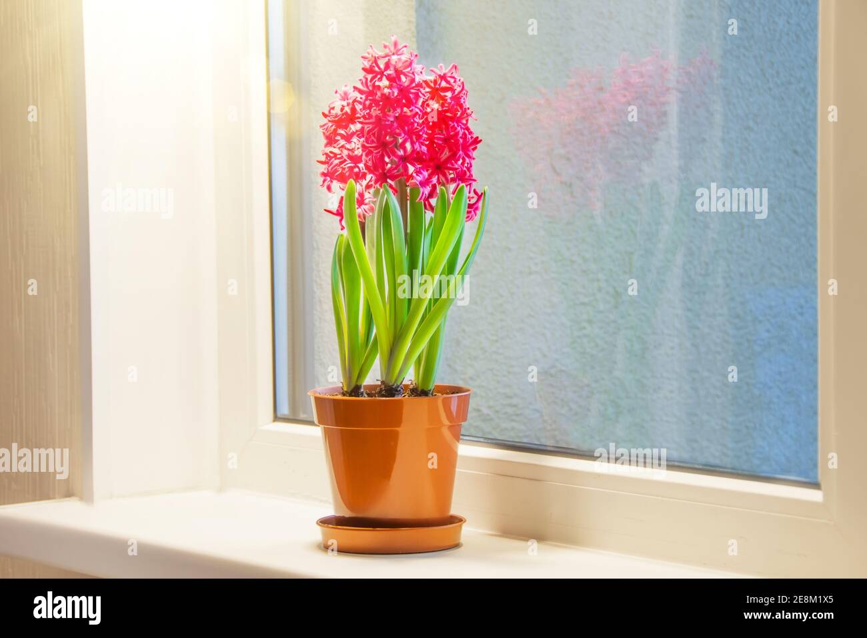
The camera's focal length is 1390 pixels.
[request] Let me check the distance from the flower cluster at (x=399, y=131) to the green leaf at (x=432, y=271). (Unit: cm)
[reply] 10.7
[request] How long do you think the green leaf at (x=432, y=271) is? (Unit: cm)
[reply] 15.1
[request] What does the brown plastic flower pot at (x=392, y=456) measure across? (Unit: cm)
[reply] 11.9
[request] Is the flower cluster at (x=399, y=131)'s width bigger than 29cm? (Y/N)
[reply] N
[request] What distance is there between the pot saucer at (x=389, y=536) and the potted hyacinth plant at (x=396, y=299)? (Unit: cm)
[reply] 17.6
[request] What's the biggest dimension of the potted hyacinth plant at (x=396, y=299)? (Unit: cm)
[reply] 37.7
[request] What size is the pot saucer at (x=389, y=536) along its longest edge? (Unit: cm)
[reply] 10.2
